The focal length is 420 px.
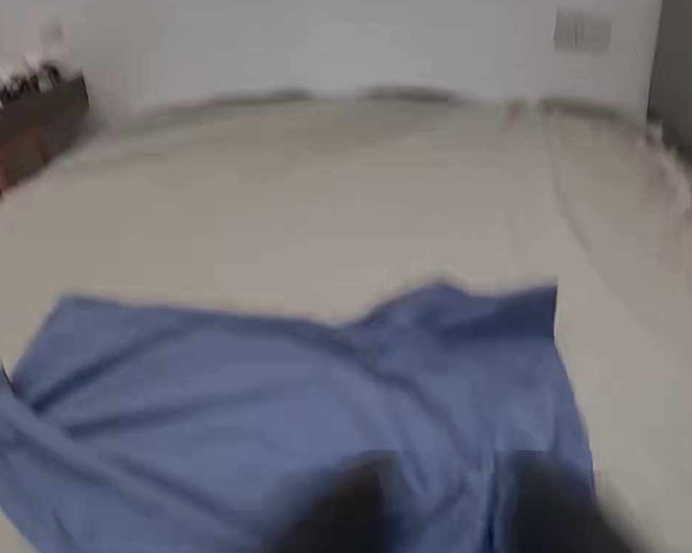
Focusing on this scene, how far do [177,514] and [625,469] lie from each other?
37.7 centimetres

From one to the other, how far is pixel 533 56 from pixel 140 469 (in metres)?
1.398

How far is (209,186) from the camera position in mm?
828

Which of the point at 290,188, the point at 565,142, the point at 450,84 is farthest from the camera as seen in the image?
the point at 450,84

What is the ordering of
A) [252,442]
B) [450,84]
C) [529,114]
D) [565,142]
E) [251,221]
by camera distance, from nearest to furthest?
[252,442]
[251,221]
[565,142]
[529,114]
[450,84]

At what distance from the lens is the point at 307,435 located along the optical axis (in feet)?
1.146

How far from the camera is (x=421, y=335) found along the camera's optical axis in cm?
41.9

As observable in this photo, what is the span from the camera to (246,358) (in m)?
0.433

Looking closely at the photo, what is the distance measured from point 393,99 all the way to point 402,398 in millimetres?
1140

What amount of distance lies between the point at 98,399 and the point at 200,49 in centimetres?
143.2

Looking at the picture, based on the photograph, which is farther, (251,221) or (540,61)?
(540,61)

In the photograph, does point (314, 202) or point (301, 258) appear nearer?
point (301, 258)

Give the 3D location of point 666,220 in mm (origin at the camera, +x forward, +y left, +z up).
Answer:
(559, -538, 102)

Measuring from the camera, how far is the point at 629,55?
0.991 m

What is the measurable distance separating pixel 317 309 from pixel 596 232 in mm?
429

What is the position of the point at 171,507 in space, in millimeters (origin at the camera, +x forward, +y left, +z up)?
(305, 158, -188)

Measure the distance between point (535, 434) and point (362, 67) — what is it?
1306 mm

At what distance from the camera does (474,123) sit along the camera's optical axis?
1012mm

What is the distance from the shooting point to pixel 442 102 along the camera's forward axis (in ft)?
3.990

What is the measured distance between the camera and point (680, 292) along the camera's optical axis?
41.8cm

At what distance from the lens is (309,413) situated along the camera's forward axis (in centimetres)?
36.7

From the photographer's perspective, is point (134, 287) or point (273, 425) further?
point (134, 287)

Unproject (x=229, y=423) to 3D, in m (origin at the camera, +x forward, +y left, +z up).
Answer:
(0.369, 0.113, -0.133)
